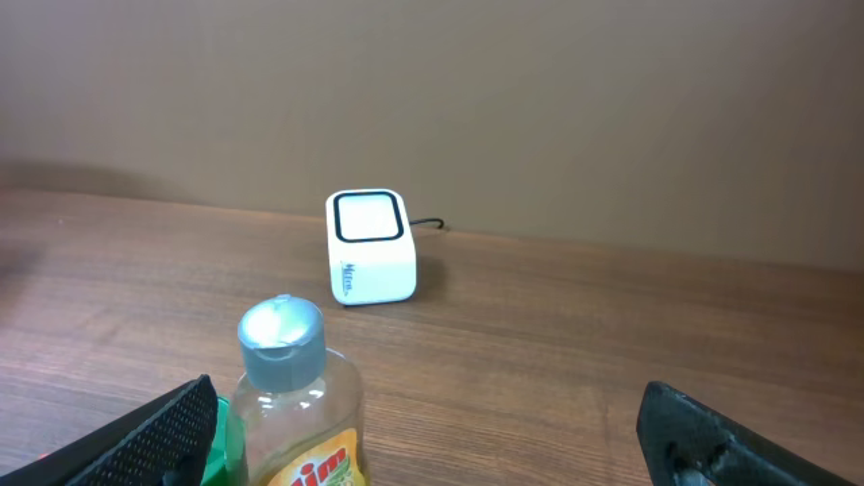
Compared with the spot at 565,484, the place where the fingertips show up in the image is higher.
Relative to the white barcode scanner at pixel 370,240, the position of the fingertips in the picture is lower.
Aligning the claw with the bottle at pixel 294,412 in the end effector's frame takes 5.1 centimetres left and 5.9 centimetres down.
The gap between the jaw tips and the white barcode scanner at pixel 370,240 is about 37.8 centimetres.
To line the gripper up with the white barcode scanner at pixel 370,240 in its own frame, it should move 6.3 centimetres left and 12.2 centimetres down.
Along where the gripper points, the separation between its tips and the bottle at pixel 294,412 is 5.4 centimetres.
